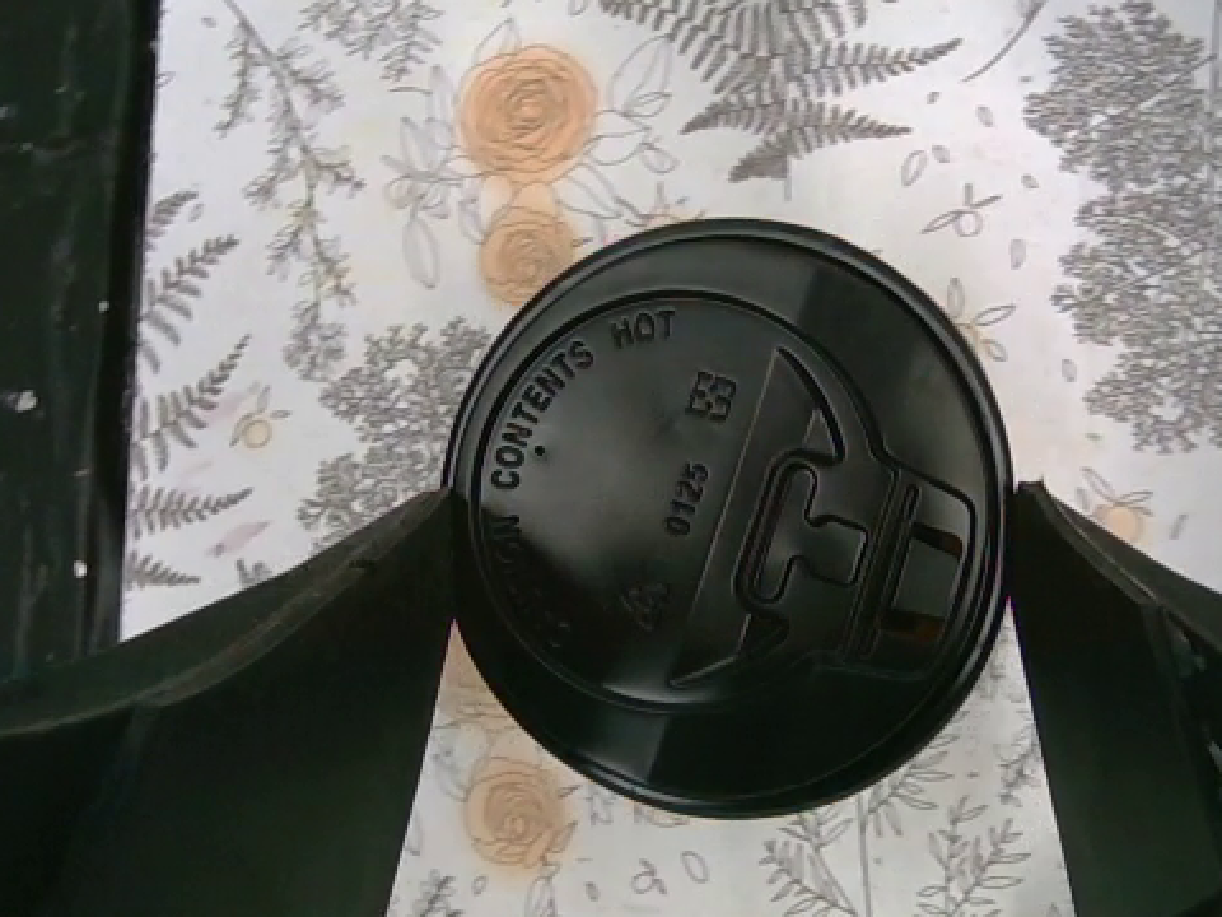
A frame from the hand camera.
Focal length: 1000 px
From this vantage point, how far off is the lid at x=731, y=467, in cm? 14.4 centimeters
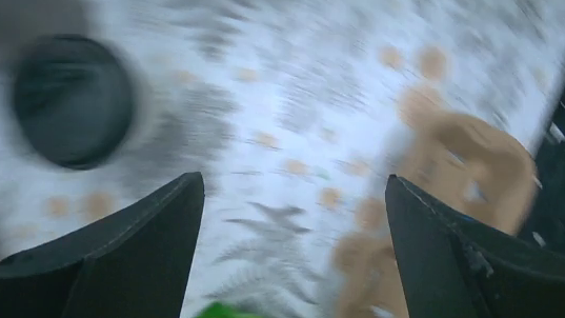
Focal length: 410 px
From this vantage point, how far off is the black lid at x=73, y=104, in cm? 25.8 centimeters
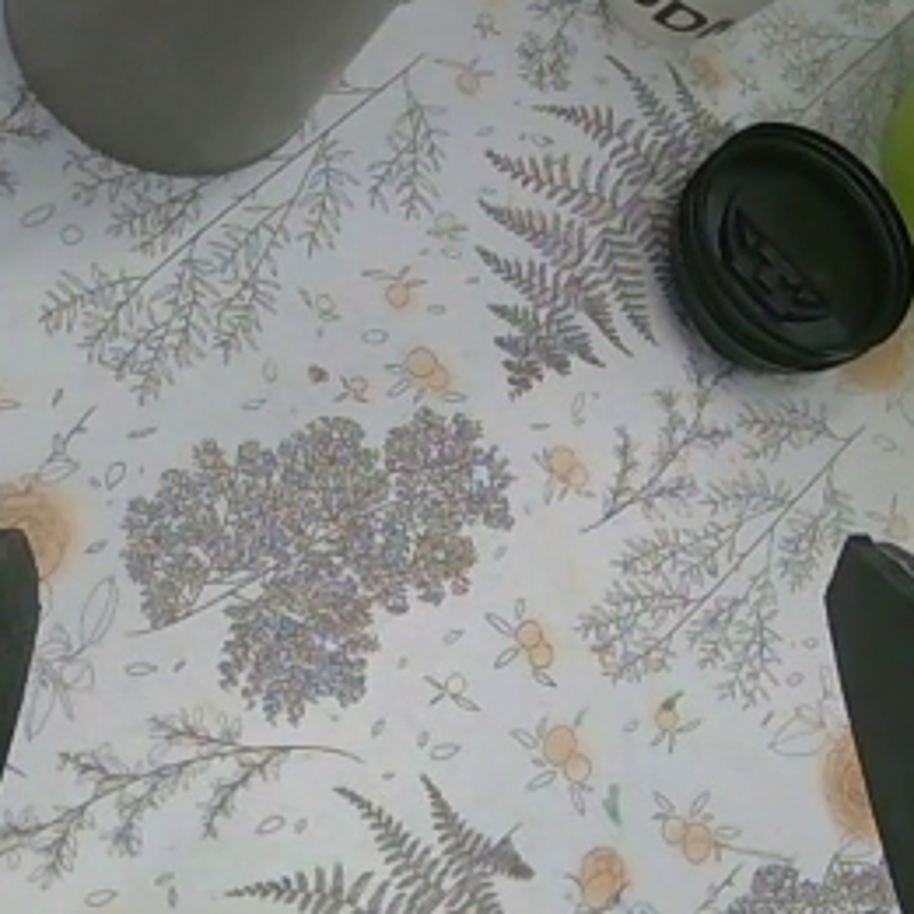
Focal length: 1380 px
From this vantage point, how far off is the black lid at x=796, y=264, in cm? 50.8 centimeters
